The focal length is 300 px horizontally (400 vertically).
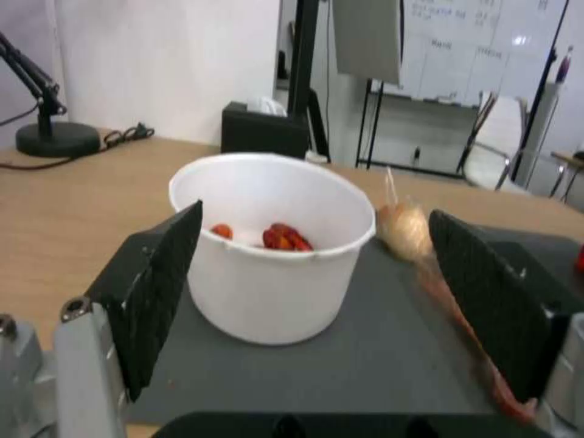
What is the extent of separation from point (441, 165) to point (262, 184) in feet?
10.790

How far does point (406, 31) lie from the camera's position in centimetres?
264.2

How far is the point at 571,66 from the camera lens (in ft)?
9.149

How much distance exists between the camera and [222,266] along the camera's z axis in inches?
9.99

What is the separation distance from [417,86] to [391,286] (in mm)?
2783

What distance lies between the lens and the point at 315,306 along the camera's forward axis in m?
0.281

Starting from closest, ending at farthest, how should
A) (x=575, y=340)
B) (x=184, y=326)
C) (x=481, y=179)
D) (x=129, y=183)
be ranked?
(x=575, y=340) → (x=184, y=326) → (x=129, y=183) → (x=481, y=179)

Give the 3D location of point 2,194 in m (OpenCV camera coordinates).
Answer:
(-0.442, -0.028, 0.446)

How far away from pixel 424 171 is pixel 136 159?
3094 mm

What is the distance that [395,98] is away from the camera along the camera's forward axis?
9.344ft

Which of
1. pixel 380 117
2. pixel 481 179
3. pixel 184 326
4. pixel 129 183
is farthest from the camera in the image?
pixel 380 117

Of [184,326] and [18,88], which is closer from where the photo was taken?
[184,326]

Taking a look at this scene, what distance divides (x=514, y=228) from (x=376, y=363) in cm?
53.6

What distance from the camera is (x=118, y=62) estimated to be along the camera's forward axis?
754 mm

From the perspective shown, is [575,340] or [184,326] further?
[184,326]

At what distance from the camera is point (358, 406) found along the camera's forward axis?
0.256 metres

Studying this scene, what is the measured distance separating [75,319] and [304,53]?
35.15 inches

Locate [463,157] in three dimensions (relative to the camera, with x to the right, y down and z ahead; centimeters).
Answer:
(141.4, -38.3, 241.0)

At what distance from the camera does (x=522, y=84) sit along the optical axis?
9.314 feet

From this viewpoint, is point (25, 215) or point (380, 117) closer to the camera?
point (25, 215)

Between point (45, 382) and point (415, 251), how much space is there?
1.468ft

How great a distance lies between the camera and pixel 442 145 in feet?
10.356

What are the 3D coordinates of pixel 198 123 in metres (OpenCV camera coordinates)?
(-0.251, -0.194, 0.797)
